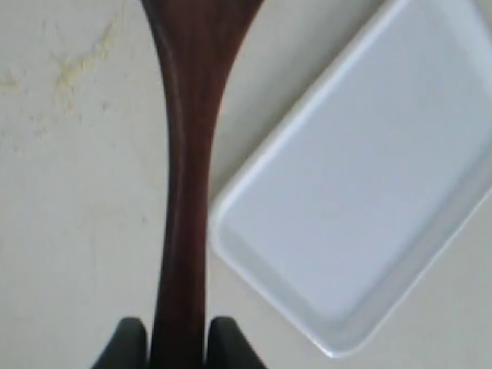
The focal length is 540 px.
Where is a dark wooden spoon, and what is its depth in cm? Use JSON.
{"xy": [199, 13], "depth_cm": 10.8}
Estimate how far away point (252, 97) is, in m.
0.34
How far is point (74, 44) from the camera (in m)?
0.28
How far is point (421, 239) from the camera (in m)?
0.44
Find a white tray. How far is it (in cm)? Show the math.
Position in the image: (374, 170)
Opposite edges: (267, 298), (489, 34)
Apparent span = √((489 - 267)² + (298 - 34)²) = 345 px
Real span ≈ 25.6 cm
Distance = focal length × real span / apparent span = 540 × 25.6 / 345 = 40.1 cm
